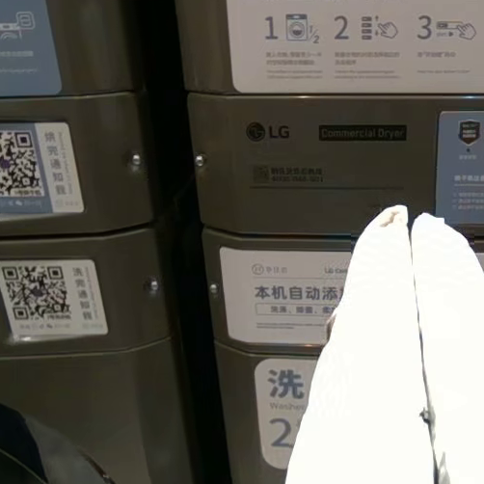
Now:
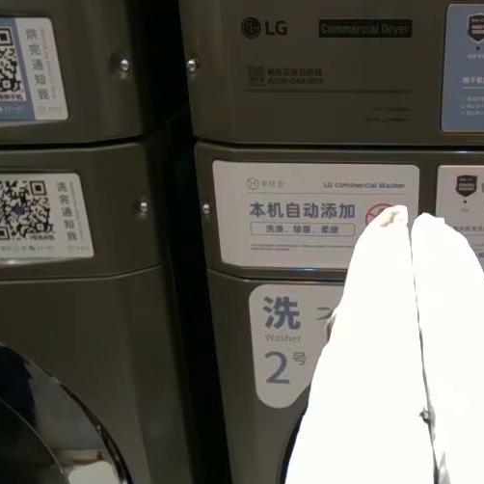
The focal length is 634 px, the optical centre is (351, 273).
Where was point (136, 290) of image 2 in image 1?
[147, 362]
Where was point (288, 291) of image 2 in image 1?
[292, 365]
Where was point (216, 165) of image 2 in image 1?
[223, 251]
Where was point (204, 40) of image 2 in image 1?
[212, 141]
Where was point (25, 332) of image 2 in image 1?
[42, 401]
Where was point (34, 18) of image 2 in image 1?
[52, 123]
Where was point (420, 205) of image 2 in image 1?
hidden
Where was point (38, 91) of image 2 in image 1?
[55, 187]
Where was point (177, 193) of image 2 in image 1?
[185, 271]
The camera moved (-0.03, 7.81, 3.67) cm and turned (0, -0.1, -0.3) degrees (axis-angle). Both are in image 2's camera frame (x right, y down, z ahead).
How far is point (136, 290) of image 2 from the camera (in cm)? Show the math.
In image 1: (147, 362)
Lens distortion: small
With the camera's turn undone = (147, 362) rotated by (0, 0.1, 0.3) degrees = (148, 361)
Shift in y = 361 − 290 = 71 px
Pixels from centre = 361 − 273 = 88 px
Depth = (focal length × move down − pixels from centre × move ahead) ÷ shift = (634 × 7.81 − 88 × 3.67) ÷ 71 = (4951.54 − 322.96) ÷ 71 = 4628.58 ÷ 71 = 65.2 cm
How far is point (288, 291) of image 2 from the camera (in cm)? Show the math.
In image 1: (292, 365)
Lens distortion: small
With the camera's turn undone = (292, 365) rotated by (0, 0.1, 0.3) degrees = (293, 365)
Shift in y = 365 − 291 = 74 px
Pixels from centre = 365 − 273 = 92 px
Depth = (focal length × move down − pixels from centre × move ahead) ÷ shift = (634 × 7.81 − 92 × 3.67) ÷ 74 = (4951.54 − 337.64) ÷ 74 = 4613.9 ÷ 74 = 62.3 cm
